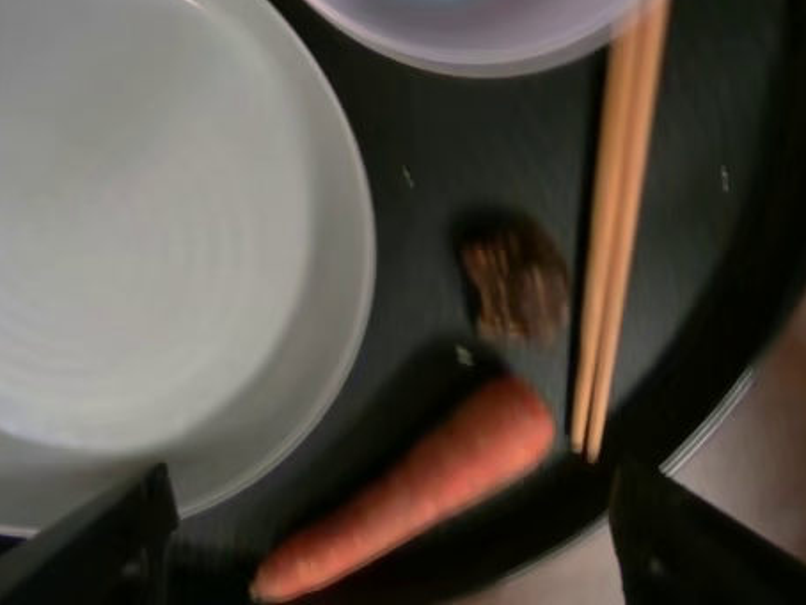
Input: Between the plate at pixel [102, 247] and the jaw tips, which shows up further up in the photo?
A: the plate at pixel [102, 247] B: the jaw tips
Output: A
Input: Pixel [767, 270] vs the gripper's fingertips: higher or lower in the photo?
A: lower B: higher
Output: B
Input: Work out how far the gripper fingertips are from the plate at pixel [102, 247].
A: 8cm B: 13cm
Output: B
